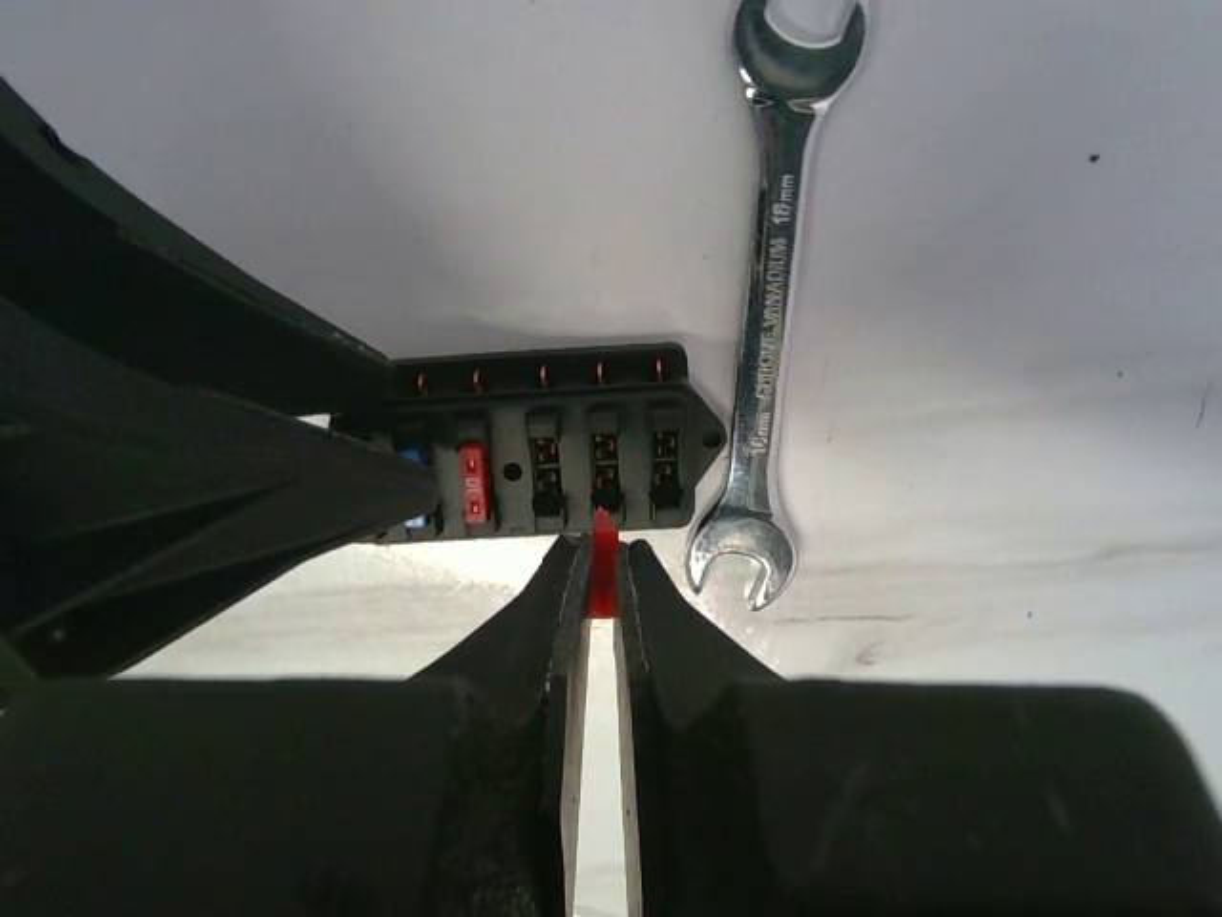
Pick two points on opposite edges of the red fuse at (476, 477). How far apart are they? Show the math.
True size ≈ 2.0 cm
Edges: (474, 443), (479, 523)
Size in pixels = √((479 − 474)² + (523 − 443)²) = 80 px
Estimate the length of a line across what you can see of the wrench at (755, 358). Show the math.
True size ≈ 13.6 cm
Edges: (730, 553), (797, 45)
Size in pixels = √((797 − 730)² + (553 − 45)²) = 512 px
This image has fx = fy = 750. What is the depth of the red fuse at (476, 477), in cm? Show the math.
Depth = focal length × true size / size in pixels = 750 × 2.0 / 80 = 18.8 cm
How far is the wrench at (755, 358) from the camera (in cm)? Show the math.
Depth = focal length × true size / size in pixels = 750 × 13.6 / 512 = 19.9 cm
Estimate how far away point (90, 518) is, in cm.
10.6
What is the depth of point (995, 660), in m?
0.24
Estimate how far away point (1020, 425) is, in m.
0.22
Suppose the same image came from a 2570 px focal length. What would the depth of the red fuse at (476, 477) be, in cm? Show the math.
Depth = focal length × true size / size in pixels = 2570 × 2.0 / 80 = 64.2 cm
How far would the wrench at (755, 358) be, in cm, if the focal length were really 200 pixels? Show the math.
Depth = focal length × true size / size in pixels = 200 × 13.6 / 512 = 5.3 cm
